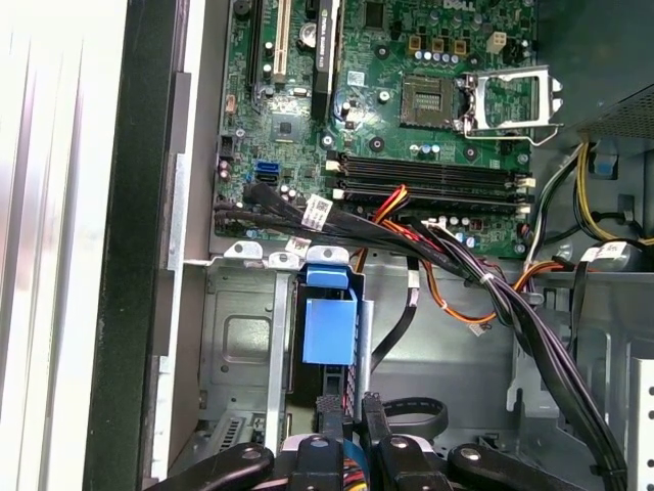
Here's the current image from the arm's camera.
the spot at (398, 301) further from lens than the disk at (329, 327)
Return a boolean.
True
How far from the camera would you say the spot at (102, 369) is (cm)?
14.2 cm
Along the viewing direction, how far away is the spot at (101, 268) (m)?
0.145 m
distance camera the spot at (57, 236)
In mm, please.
310 mm
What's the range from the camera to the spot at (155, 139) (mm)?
148 mm
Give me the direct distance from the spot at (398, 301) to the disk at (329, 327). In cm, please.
17.2 cm
